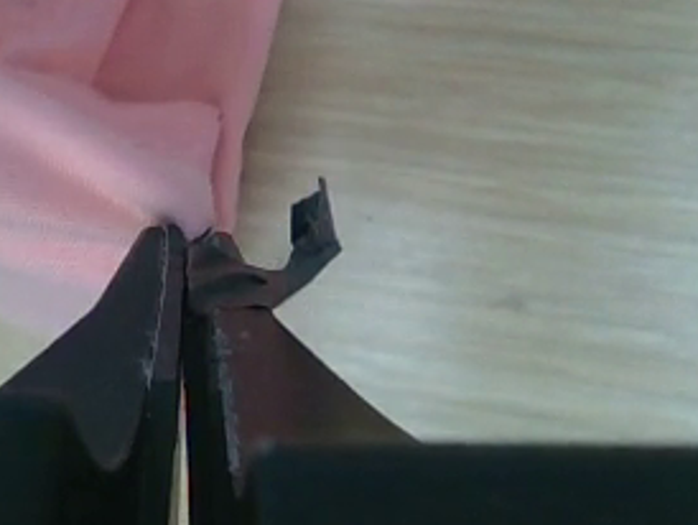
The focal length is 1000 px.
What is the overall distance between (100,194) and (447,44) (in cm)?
16.0

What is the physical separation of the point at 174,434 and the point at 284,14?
9.69 inches

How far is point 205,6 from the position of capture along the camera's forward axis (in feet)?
1.006

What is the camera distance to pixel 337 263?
12.73 inches

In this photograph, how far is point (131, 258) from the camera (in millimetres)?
129

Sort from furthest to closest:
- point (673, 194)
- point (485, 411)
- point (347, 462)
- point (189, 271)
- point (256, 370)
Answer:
point (485, 411), point (673, 194), point (189, 271), point (256, 370), point (347, 462)

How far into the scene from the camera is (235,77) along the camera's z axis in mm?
311

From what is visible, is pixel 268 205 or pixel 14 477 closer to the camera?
pixel 14 477

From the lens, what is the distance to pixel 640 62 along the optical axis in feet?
0.978

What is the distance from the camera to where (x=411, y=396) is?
331 millimetres

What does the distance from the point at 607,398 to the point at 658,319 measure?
29 mm

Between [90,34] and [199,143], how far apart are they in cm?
5.4

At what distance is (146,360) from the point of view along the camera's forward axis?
9.4cm

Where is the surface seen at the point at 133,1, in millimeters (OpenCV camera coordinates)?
(-69, -84, 308)

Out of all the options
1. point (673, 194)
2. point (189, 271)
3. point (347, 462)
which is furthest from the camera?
point (673, 194)

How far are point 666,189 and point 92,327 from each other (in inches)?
9.35

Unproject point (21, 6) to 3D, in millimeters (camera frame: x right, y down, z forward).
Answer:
(-108, -84, 313)

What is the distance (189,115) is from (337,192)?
0.172 feet

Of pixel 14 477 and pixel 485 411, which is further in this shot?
pixel 485 411

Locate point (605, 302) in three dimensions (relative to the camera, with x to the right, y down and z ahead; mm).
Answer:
(75, 11, 317)

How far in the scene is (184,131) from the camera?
0.302m

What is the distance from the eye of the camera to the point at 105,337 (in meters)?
0.100

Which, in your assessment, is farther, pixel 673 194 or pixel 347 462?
pixel 673 194
